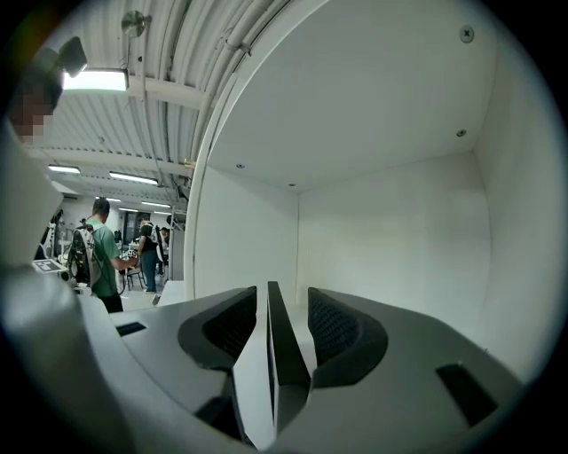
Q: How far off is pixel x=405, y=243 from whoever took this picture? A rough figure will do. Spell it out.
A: Seventeen centimetres.
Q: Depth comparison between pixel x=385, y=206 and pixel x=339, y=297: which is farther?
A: Pixel x=385, y=206.
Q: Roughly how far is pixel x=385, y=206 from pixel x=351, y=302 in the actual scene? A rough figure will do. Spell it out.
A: Twenty centimetres.
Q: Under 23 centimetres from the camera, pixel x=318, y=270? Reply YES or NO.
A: NO.
